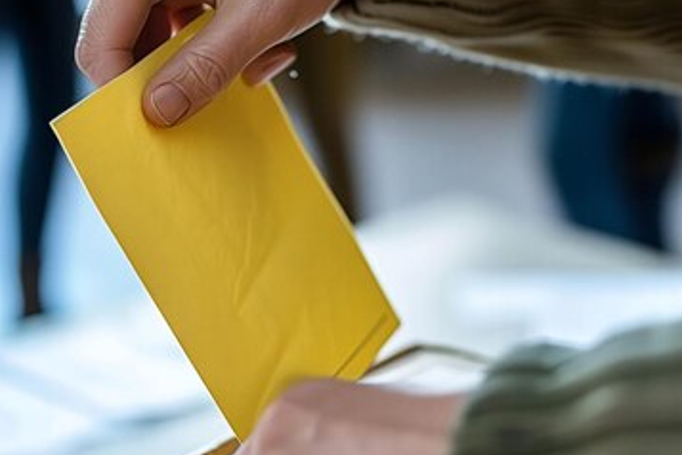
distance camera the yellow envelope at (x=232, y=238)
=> roughly 0.991 m
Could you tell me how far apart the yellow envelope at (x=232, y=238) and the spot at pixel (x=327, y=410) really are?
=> roughly 0.117 m
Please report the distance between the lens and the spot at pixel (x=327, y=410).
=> roughly 0.905 m
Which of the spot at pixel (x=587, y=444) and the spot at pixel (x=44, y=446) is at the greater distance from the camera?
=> the spot at pixel (x=44, y=446)
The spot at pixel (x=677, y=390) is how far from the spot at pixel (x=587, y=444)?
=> roughly 0.037 m
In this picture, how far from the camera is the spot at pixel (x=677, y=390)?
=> roughly 0.823 m
